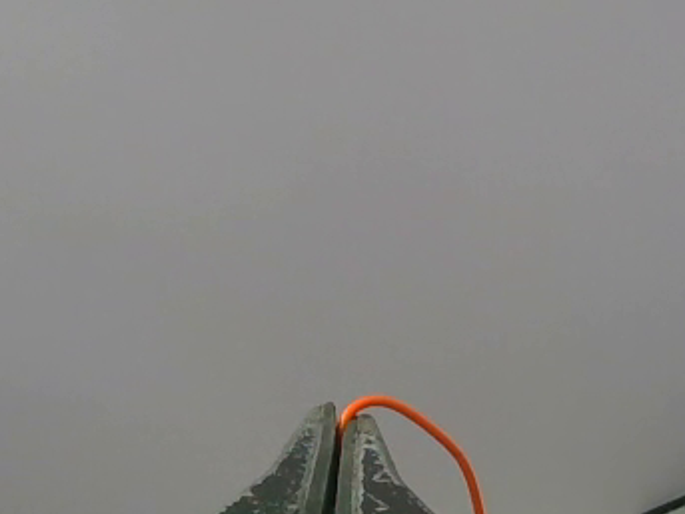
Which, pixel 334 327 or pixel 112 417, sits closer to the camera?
pixel 112 417

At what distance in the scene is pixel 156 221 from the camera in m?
0.631

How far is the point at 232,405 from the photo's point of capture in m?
0.693

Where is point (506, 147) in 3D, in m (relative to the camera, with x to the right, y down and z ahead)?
(0.153, -0.101, 0.737)

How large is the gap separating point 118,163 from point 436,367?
354 millimetres

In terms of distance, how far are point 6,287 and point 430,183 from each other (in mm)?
364

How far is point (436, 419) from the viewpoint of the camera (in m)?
0.781

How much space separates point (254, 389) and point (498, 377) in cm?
26.1

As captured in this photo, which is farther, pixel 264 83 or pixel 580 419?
pixel 580 419

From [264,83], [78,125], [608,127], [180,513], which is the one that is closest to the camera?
[78,125]

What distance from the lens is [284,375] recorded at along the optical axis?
0.706 meters

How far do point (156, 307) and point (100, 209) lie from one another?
0.091 meters

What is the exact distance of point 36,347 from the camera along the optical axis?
0.618 metres

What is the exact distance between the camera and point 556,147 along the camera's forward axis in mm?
760

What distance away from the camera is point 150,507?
0.684 m

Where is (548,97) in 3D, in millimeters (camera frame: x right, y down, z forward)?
(193, -148, 742)

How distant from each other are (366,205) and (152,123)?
19.4 cm

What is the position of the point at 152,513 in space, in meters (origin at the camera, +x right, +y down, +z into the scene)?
(-0.170, 0.229, 0.686)

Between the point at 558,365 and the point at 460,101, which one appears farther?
the point at 558,365

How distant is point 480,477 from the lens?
82.0cm

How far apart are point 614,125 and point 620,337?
0.766ft

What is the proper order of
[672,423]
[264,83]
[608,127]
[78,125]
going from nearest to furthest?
[78,125] < [264,83] < [608,127] < [672,423]

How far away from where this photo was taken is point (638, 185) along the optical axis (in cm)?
81.1
